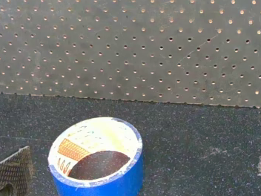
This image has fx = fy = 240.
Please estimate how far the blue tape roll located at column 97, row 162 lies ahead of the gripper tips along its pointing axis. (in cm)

12.6 cm

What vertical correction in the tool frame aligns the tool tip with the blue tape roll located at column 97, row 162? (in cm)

Down: 15.0 cm

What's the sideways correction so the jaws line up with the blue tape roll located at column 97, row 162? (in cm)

Left: 6.0 cm

